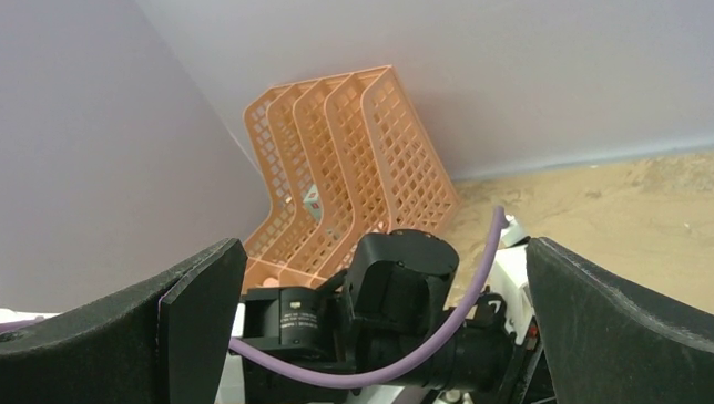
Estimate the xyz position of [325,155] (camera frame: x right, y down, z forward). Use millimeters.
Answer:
(-52, -79, 821)

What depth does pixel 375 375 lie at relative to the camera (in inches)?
12.27

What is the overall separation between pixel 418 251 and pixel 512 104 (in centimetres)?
50.1

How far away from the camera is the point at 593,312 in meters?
0.098

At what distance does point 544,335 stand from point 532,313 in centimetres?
22.8

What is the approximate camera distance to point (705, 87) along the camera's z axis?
1.987 ft

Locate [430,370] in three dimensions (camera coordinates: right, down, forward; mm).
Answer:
(54, 123, 350)

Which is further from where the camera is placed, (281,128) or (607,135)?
(281,128)

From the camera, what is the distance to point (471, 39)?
703 millimetres

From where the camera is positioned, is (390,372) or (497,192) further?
(497,192)

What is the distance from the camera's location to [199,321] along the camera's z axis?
0.116 metres

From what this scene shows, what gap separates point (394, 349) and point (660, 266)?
0.389m

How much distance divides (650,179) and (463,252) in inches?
11.08

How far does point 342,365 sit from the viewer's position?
12.72 inches

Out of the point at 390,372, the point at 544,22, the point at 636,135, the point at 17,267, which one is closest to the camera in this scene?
the point at 390,372

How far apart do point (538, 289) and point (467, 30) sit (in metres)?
0.637

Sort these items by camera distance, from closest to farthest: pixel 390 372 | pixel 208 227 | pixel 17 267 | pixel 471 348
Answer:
pixel 390 372
pixel 471 348
pixel 17 267
pixel 208 227

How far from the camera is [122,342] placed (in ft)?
0.276

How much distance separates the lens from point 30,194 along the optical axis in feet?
2.590

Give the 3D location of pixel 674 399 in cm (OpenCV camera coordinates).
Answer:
(4.9, 3.0, 7.0)

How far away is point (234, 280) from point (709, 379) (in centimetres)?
11.6

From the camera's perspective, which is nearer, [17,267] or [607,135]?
[607,135]

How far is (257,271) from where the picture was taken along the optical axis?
2.724 ft
